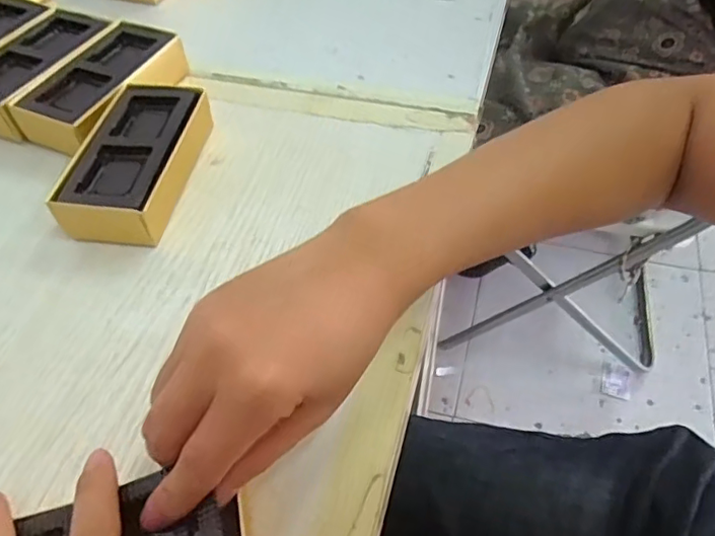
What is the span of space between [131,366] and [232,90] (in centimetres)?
23.5

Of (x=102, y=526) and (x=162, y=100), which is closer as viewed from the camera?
(x=102, y=526)

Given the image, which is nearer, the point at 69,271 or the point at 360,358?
the point at 360,358

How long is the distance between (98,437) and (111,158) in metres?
0.172

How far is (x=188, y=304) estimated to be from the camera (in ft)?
1.071

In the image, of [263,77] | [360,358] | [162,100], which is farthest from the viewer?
[263,77]

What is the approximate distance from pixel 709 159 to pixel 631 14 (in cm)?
51.6

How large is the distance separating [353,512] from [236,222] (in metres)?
0.189

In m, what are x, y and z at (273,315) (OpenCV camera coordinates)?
(-0.029, 0.017, 0.207)

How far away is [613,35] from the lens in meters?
0.710

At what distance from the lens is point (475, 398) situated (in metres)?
1.067

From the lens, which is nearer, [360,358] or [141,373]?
[360,358]

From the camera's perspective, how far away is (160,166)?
0.366 metres

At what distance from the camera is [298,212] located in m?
0.371

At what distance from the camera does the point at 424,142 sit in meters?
0.402

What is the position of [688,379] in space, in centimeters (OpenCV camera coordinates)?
(62.1, 20.9, 105.9)

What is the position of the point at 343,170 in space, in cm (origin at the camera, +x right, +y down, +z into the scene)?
(-0.9, -6.5, 38.9)

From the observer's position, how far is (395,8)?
514mm

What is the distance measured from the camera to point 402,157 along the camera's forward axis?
39.3 cm

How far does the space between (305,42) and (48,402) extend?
1.096 feet

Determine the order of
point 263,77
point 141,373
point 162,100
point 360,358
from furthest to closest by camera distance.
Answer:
point 263,77 > point 162,100 > point 141,373 > point 360,358

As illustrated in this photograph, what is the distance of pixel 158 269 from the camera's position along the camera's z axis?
343 millimetres

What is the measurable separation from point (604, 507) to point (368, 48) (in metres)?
0.398
